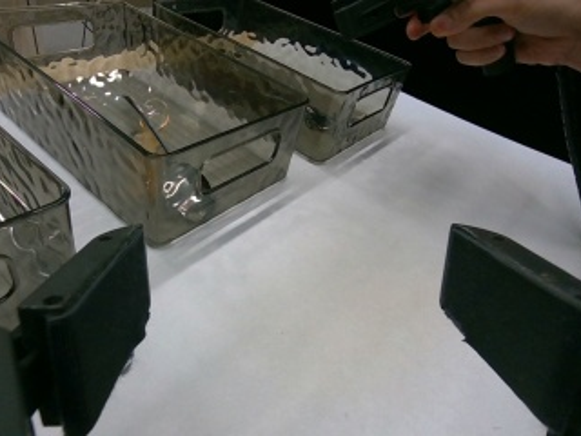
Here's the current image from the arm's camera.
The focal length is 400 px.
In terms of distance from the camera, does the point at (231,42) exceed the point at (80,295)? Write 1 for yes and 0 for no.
1

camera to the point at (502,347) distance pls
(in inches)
about 3.3 inches

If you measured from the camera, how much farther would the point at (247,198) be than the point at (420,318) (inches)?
about 2.0 inches

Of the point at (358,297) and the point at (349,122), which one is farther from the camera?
the point at (349,122)

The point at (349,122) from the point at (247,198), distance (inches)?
about 5.4 inches

